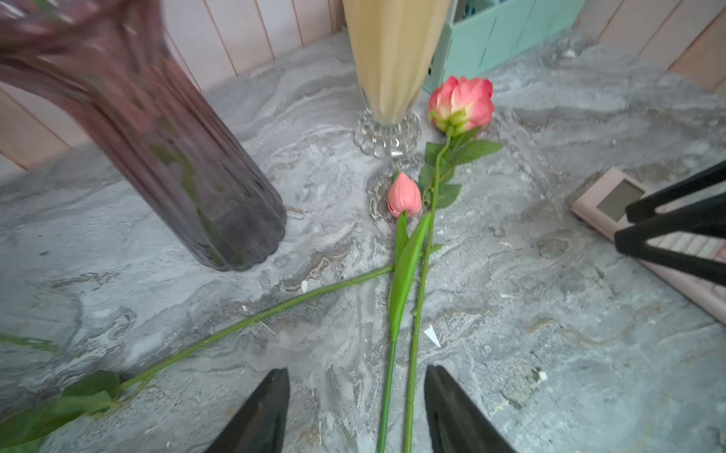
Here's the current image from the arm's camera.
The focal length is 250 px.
Scanning the image column by column from left to right, which do you reach first, the purple vase at pixel (x=84, y=52) or the marble at pixel (x=540, y=304)?
A: the marble B: the purple vase
B
If they were matching objects, which would take up more pixels in this wrist-camera shot, the purple vase at pixel (x=84, y=52) or the marble at pixel (x=540, y=304)?
A: the marble B: the purple vase
B
If the purple vase at pixel (x=84, y=52) and the marble at pixel (x=540, y=304) were packed into a tray keeping their left-to-right order from the photo, which end would the marble at pixel (x=540, y=304) go in, left or right?
A: left B: right
B
If objects were handed over in order from the top of the image to the bottom, which of the purple vase at pixel (x=84, y=52) or the marble at pixel (x=540, y=304) would be handed over first?
A: the marble B: the purple vase
B
If the two were slid sideways, each keeping its distance from the camera, until they overlapped in the picture, which of the purple vase at pixel (x=84, y=52) or the marble at pixel (x=540, y=304) would be partly hidden?
A: the purple vase B: the marble
B
